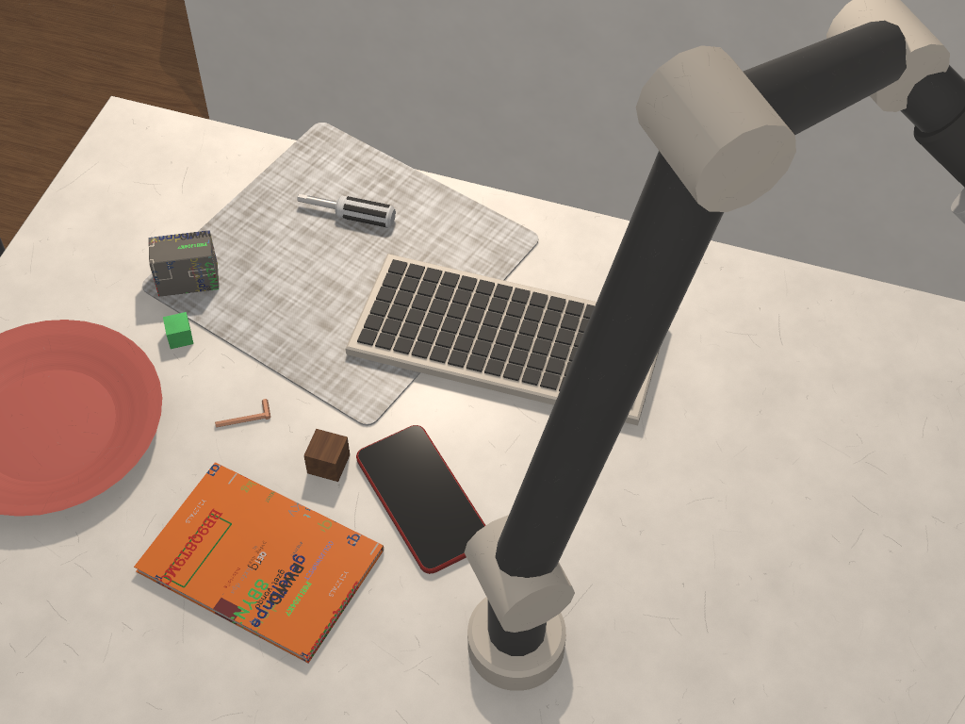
- Determine the distance from the phone located at column 421, row 497 to the hex key located at column 248, row 418. [cm] No need to be exact. Reply in plain English.
- It's about 19 cm.
- depth from camera for the hex key located at column 248, row 418
[cm] No need to be exact. Reply in plain English.
- The hex key located at column 248, row 418 sits about 141 cm away.
- Tell me the distance between point column 544, row 397 and the keyboard located at column 474, row 330. [cm] No need to be exact. Reply in plain English.
- About 10 cm, straight-line.
- Distance of the block located at column 327, row 454 relative to point column 204, row 313, in cm? No need to be exact. Reply in plain English.
- They're about 24 cm apart.
- At what distance from the camera does the phone located at column 421, row 497 appear, in cm? No need to be exact. Reply in plain English.
- Looks like 136 cm.
